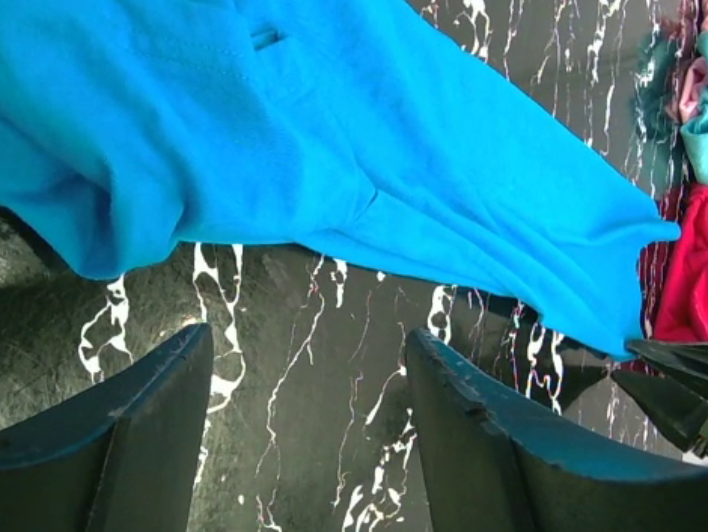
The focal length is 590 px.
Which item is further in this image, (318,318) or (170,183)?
(318,318)

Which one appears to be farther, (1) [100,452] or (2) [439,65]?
(2) [439,65]

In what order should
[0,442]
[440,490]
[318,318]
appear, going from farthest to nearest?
1. [318,318]
2. [440,490]
3. [0,442]

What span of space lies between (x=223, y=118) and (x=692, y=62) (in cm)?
73.6

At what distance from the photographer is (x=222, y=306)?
24.4 cm

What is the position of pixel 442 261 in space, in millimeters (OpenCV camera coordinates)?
(48, -3, 330)

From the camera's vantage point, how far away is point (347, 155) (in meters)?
0.249

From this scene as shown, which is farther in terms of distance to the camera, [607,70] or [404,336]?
[607,70]

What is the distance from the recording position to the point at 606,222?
507 mm

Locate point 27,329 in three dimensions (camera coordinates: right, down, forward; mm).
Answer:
(-108, 21, 187)

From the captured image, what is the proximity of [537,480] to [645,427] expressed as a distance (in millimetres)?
669

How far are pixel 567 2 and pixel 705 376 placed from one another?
321 mm

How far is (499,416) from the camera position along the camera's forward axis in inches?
3.51

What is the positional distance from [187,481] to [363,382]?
7.61 inches

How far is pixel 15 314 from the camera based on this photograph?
7.25 inches

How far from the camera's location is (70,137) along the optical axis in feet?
0.505

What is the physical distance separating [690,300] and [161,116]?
0.647 meters

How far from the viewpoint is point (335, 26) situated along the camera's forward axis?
0.251m

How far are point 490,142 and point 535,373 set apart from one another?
0.611 feet

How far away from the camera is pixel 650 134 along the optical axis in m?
0.636

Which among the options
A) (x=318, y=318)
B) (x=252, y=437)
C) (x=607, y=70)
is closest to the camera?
(x=252, y=437)

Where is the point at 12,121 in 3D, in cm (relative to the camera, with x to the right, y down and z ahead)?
(-9.0, -3.8, 14.9)

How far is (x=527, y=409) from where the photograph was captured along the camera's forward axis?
3.69 inches
